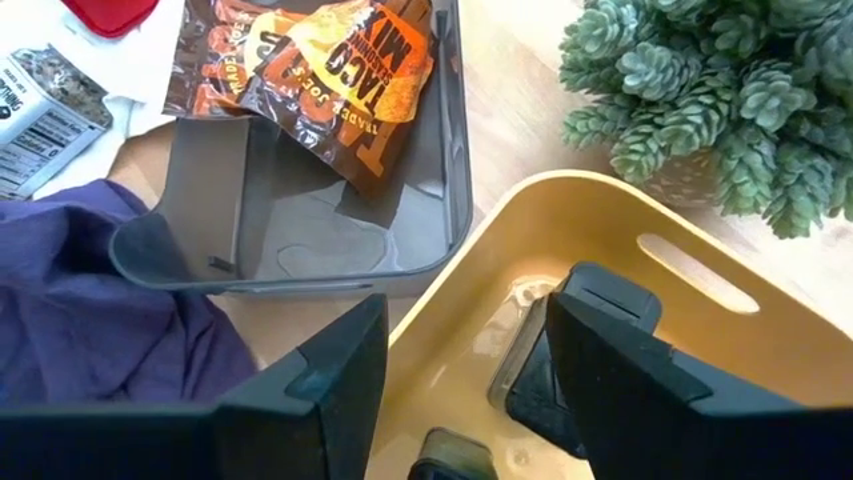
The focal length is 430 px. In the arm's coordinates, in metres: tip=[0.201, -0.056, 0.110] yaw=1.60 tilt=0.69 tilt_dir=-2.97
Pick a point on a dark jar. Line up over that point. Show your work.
Dark jar: pixel (523, 380)
Where the gripper would land: (472, 349)
Error right in the image ≈ 0.017 m
Error up in the image ≈ -0.015 m
Image right, in the arm's axes = (cos(yaw), sin(yaw)) = (cos(1.60), sin(1.60)) = (-0.029, 1.000)
Image up, in the arm's axes = (-sin(yaw), cos(yaw)) = (-1.000, -0.029)
Move = error right * image right + error up * image up = 0.017 * (-0.029, 1.000) + (-0.015) * (-1.000, -0.029) = (0.015, 0.017) m
Goal = tip + move = (0.201, -0.056) + (0.015, 0.017) = (0.216, -0.039) m
Distance to move = sqrt(0.015^2 + 0.017^2) = 0.023 m
Lined up before moving (within 0.02 m)? 0.023 >= 0.02, so no
